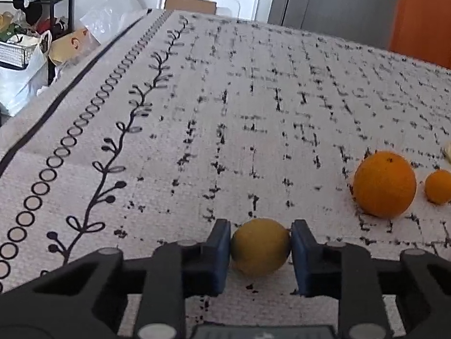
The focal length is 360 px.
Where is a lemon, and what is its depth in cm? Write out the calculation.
Position in the image: (260, 247)
Opposite edges: (260, 218), (260, 277)
Span in pixels = 277 - 218 = 59 px
Physical span: about 2.3 cm
Distance from the camera = focal length * physical span / span in pixels = 360 * 2.3 / 59 = 14.0 cm
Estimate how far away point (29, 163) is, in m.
0.183
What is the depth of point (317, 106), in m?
0.314
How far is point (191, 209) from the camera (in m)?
0.189
